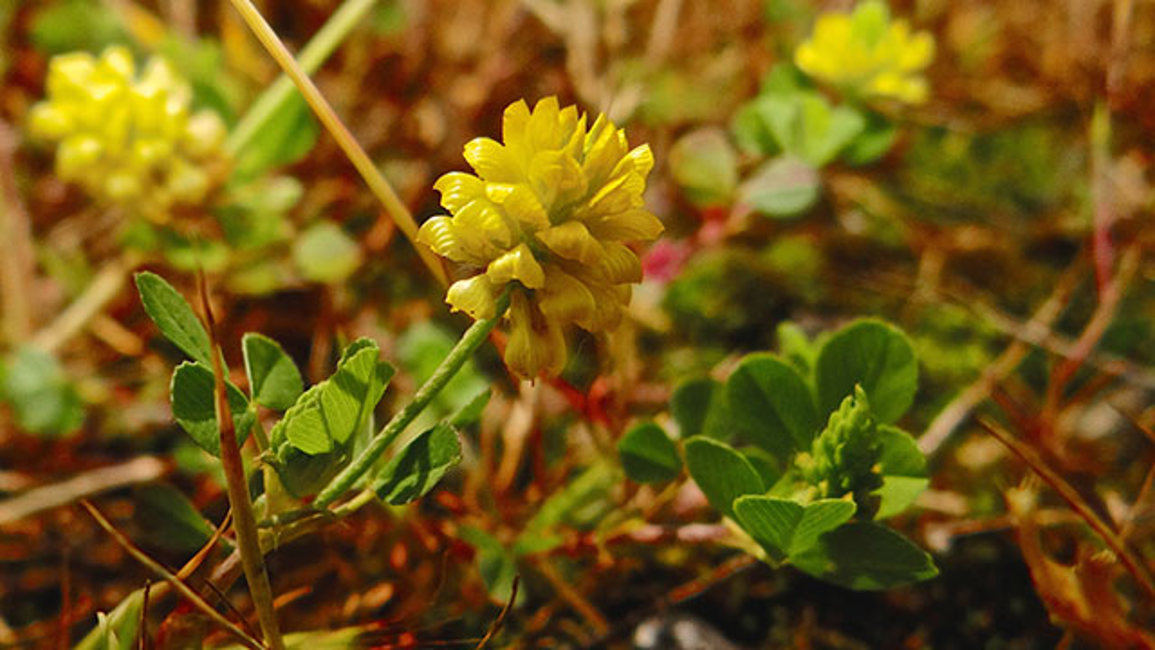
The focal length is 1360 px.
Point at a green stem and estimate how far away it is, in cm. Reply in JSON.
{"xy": [414, 407], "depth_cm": 5.5}
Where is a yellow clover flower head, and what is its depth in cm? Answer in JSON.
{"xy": [545, 228], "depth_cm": 5.5}
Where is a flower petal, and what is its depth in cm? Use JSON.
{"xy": [627, 226], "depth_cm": 5.6}
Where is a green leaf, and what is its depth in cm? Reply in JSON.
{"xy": [867, 558], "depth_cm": 6.0}
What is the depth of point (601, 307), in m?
0.06
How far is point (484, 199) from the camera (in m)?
0.06
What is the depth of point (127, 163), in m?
0.08
